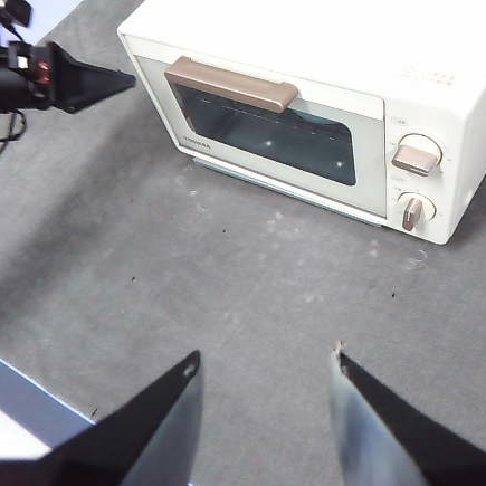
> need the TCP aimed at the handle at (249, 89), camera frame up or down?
up
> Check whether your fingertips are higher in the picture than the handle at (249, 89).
no
